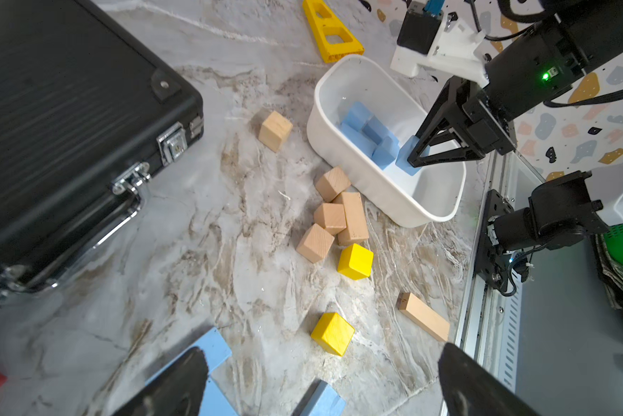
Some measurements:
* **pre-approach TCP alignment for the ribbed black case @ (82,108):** Left 7.3 inches and up 3.1 inches.
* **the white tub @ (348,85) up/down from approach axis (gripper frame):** Up 3.8 inches.
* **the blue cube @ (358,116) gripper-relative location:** Right 2.1 inches, up 2.3 inches and forward 12.8 inches.
